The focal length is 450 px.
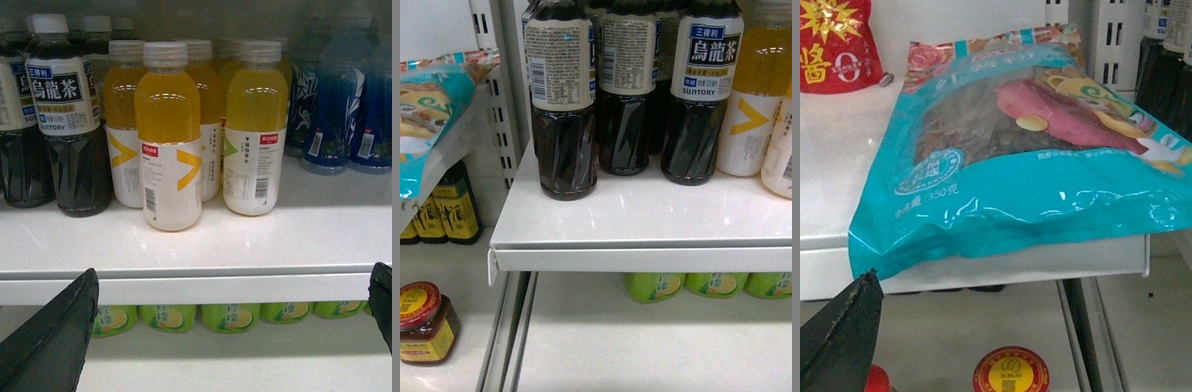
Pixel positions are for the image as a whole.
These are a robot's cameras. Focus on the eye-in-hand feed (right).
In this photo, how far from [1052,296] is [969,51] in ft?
1.202

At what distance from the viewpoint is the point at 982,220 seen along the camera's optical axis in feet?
0.720

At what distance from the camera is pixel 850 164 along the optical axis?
1.122 ft

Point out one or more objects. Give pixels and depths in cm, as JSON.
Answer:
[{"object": "red pouch", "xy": [822, 10], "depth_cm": 46.1}, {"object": "teal snack bag", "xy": [1034, 159], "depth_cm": 23.9}]

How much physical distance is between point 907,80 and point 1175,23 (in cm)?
27.6

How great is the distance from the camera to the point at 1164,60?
0.443 meters

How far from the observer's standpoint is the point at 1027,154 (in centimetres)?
24.3

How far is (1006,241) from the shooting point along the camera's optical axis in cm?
22.3

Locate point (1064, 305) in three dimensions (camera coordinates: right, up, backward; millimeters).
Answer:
(99, -159, -638)

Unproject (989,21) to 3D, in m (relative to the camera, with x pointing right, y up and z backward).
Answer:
(-0.008, 0.207, -0.521)

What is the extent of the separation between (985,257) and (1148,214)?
0.087 metres

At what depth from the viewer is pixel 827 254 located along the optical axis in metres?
0.250

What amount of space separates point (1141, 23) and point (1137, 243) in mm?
388

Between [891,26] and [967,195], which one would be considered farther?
[891,26]

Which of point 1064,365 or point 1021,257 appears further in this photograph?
point 1064,365

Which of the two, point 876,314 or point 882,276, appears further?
point 882,276

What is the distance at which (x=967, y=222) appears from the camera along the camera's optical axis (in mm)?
219

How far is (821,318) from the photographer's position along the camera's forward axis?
8.2 cm
